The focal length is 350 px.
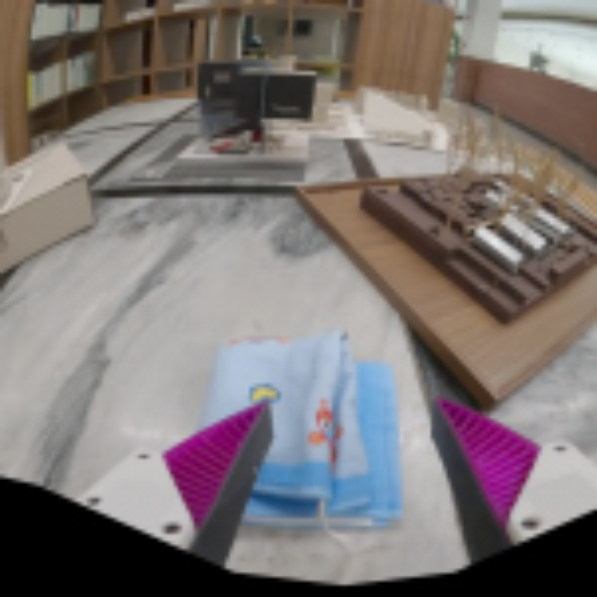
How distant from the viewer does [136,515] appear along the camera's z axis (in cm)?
7.1

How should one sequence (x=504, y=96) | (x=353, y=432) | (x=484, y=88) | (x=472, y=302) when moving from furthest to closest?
(x=484, y=88), (x=504, y=96), (x=472, y=302), (x=353, y=432)

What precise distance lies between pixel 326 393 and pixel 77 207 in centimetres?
46.7

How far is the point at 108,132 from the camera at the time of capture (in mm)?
975

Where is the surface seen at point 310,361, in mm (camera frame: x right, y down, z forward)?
(8, 44, 240)

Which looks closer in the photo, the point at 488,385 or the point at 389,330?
the point at 488,385

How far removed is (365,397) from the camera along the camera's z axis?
10.13 inches

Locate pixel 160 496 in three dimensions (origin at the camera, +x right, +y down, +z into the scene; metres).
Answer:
(-0.042, 0.057, 0.082)

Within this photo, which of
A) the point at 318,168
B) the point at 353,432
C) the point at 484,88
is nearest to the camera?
the point at 353,432

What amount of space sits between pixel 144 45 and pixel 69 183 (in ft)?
11.454

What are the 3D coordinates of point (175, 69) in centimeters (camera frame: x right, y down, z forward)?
(-115.4, -194.6, 239.0)

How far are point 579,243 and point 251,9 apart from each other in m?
2.851

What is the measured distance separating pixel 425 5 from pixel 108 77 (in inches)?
104.79

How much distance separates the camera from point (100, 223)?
48.3cm

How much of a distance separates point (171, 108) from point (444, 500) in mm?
1526

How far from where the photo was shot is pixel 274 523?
0.194 m

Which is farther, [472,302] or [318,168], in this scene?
[318,168]

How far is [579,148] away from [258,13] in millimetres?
4226

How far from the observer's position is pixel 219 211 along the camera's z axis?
20.19 inches

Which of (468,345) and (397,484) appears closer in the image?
(397,484)

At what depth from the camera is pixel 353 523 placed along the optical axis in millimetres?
192

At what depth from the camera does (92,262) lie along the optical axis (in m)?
0.405

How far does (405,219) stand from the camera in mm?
442
